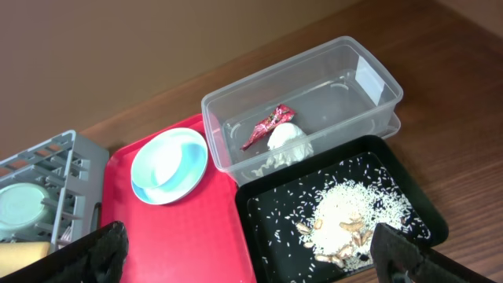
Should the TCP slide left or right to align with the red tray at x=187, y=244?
Left!
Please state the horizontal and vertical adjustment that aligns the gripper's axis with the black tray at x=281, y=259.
Adjust 5.0 cm to the right and 26.5 cm down.
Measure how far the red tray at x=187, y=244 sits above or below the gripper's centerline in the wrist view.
That's 28.9 cm down, gripper frame.
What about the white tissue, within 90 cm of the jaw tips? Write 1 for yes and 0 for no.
1
